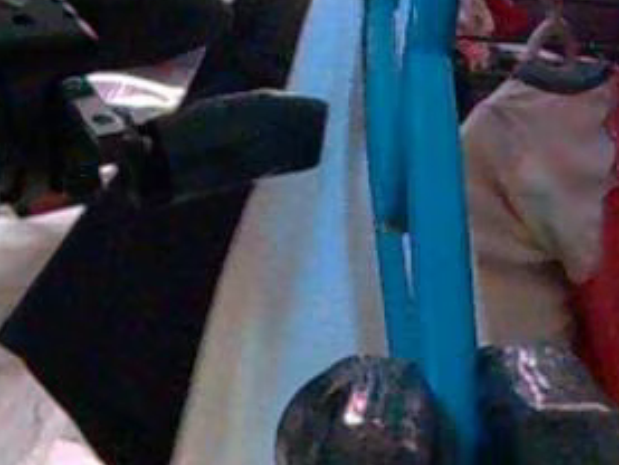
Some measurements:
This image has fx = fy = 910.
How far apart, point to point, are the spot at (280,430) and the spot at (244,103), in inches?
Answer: Roughly 7.9in in a straight line.
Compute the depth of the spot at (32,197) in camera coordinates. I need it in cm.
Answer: That's 26.7cm.
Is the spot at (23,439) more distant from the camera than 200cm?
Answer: No
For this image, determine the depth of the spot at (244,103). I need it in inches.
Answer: Depth: 10.6in.
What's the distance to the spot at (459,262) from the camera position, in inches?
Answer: Looks like 3.6in.
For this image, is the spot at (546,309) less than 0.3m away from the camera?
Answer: No
